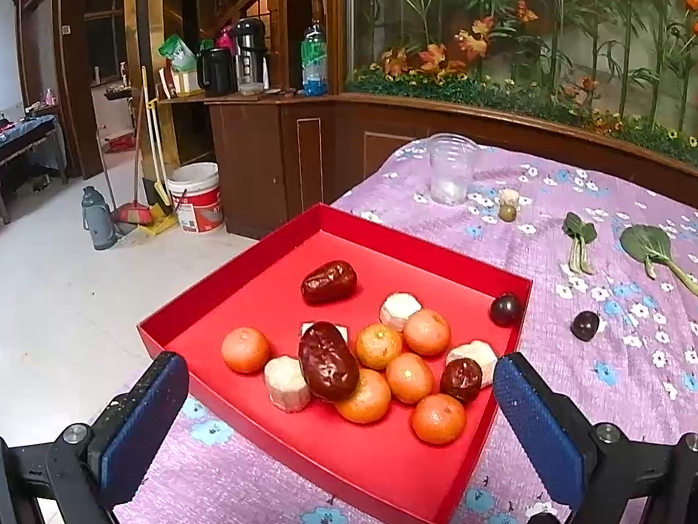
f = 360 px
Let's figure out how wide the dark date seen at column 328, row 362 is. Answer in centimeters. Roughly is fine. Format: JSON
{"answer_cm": 3}
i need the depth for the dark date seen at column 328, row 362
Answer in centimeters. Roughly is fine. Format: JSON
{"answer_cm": 20}
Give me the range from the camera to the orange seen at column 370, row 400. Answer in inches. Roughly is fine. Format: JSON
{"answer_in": 8}
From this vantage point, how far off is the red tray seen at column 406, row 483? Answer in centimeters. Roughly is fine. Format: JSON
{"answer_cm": 18}
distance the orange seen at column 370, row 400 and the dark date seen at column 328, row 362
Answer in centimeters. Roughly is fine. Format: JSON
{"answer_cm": 4}
